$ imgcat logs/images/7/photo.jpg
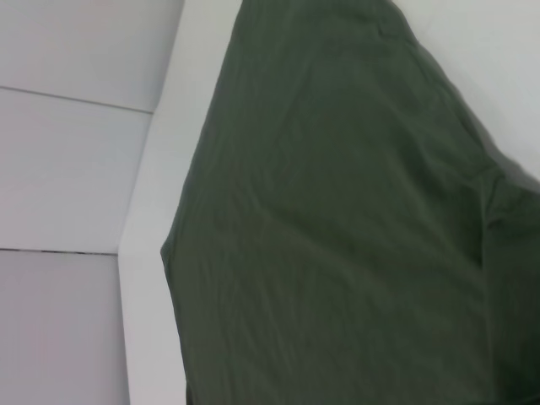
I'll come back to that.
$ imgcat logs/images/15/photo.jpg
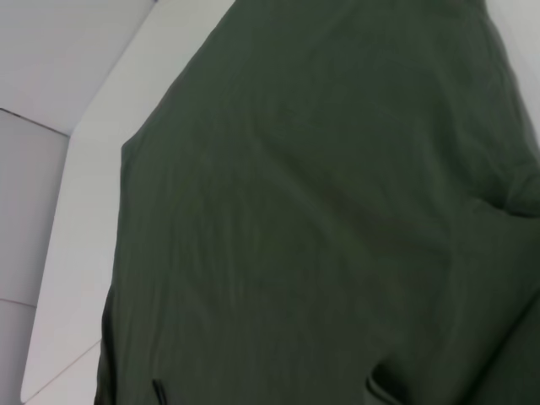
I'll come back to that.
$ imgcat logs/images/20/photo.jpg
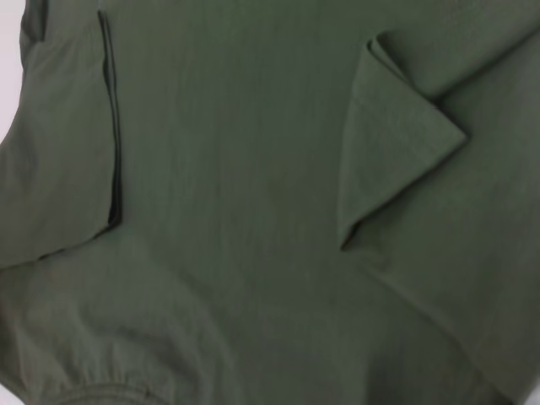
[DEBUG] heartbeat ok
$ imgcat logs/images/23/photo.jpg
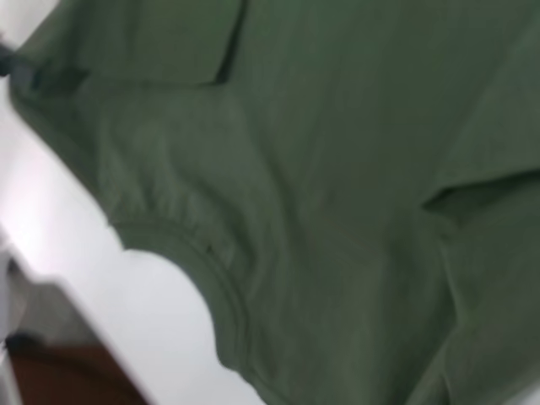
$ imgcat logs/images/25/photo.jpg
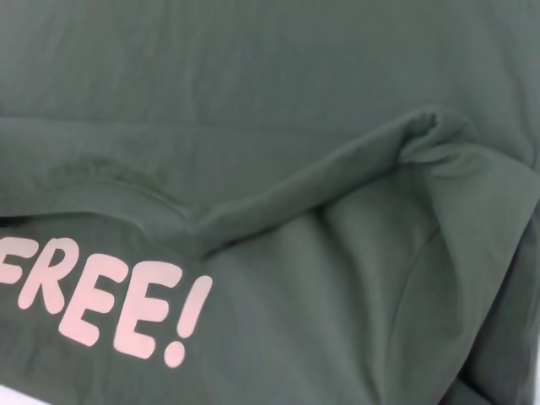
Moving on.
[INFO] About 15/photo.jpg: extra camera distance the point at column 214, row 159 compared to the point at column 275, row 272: 14.6 cm.
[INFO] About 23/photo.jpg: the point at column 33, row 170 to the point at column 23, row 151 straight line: 3.9 cm.
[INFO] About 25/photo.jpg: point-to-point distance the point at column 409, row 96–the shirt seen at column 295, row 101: 6.8 cm.
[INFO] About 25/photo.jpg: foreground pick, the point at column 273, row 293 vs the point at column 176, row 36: The point at column 273, row 293.
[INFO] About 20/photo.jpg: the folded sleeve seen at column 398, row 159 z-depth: 22.9 cm.
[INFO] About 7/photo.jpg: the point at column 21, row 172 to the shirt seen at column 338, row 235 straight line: 83.5 cm.
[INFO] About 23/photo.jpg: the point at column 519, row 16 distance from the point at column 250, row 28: 17.4 cm.
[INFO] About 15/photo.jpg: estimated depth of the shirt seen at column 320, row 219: 35.1 cm.
